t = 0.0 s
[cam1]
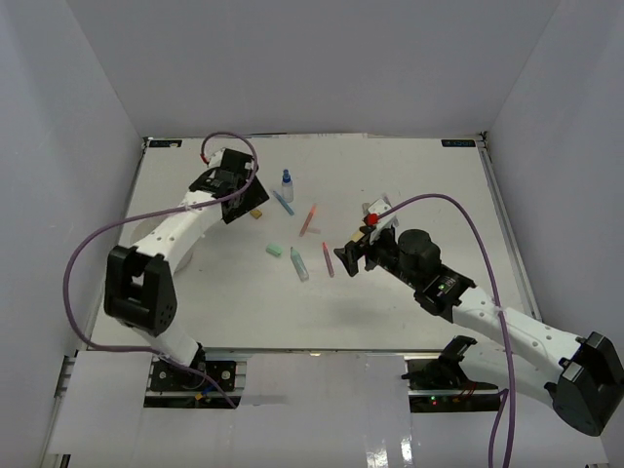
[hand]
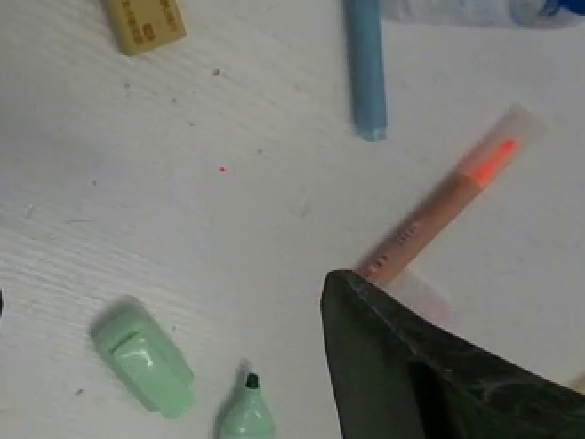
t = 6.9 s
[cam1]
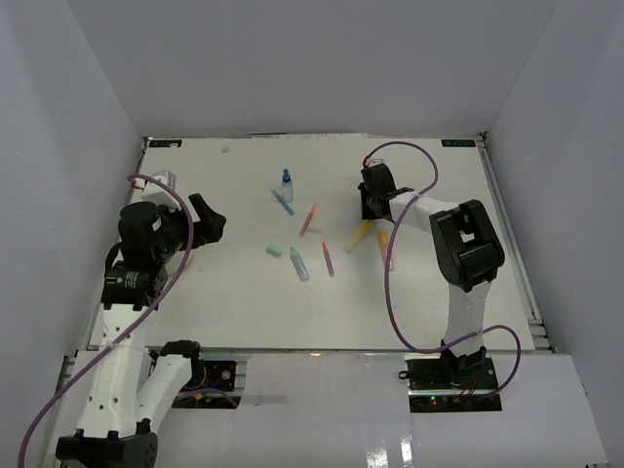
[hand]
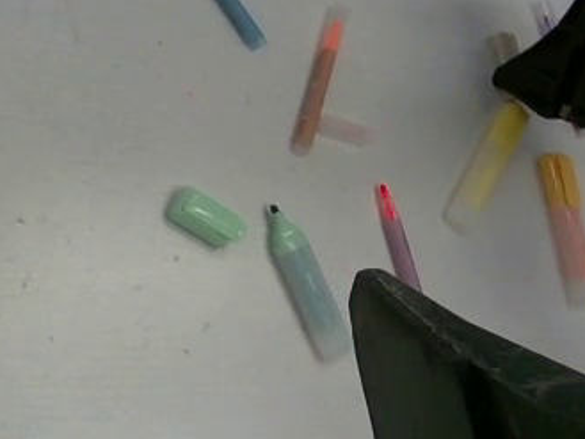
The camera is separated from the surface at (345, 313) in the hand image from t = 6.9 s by 47.0 cm.
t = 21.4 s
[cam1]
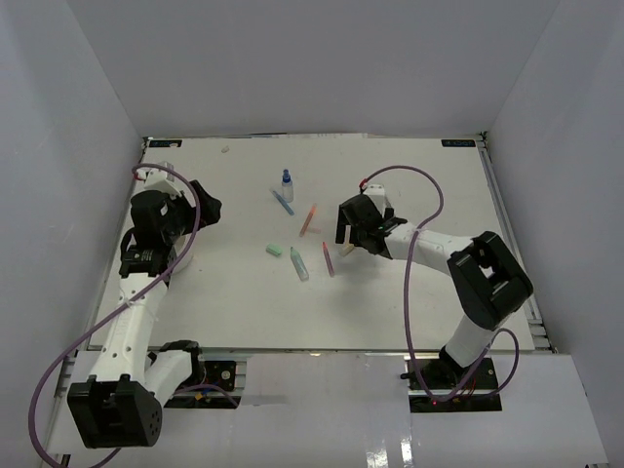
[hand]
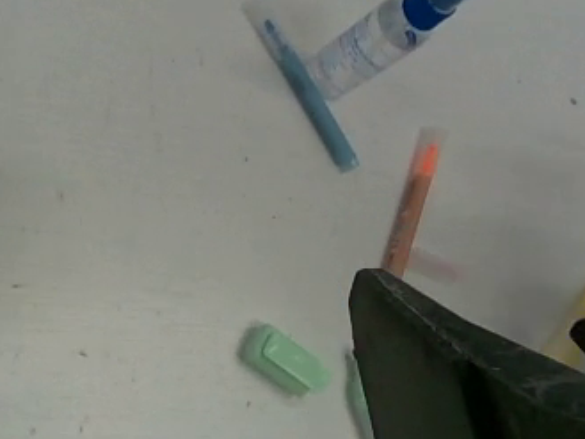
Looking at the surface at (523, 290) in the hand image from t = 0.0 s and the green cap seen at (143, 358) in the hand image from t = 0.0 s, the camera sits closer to the green cap seen at (143, 358) in the hand image from t = 0.0 s.
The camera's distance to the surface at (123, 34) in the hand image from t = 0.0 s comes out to 23.2 cm.
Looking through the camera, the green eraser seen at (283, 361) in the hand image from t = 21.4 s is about 37.6 cm away.
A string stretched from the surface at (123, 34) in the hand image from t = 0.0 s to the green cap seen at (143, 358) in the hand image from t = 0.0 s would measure 12.1 cm.
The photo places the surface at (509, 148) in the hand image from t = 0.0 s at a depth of 31.9 cm.
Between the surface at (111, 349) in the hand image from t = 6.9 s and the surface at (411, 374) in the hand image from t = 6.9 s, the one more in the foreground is the surface at (411, 374) in the hand image from t = 6.9 s.
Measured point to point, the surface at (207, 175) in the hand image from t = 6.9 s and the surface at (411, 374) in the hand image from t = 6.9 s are 33.3 cm apart.
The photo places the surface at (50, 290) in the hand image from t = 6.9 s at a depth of 37.5 cm.
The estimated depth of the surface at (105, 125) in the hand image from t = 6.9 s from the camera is 40.9 cm.
